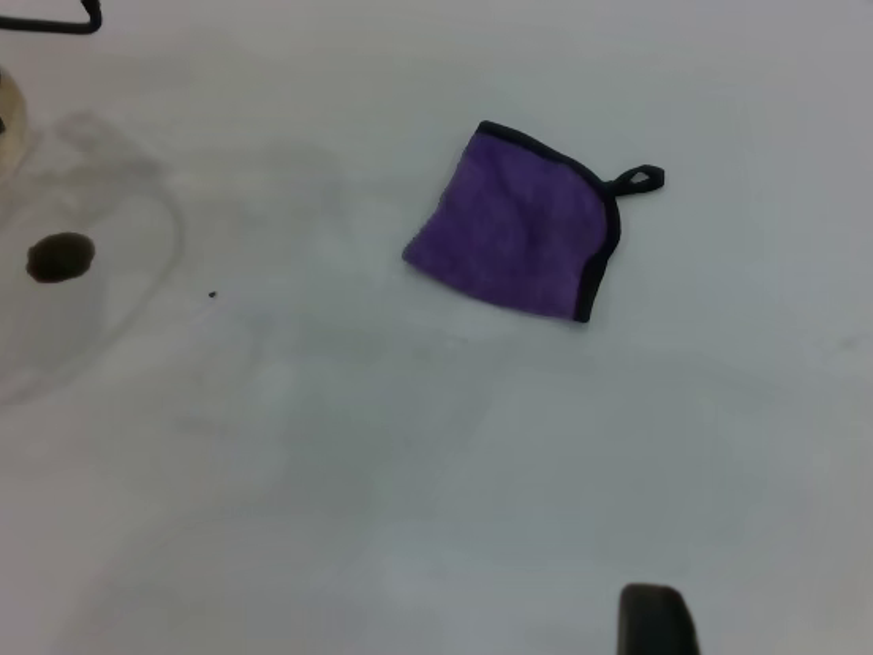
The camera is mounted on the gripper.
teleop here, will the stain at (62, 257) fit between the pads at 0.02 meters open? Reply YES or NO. NO
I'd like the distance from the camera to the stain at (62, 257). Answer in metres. approx. 0.591 meters
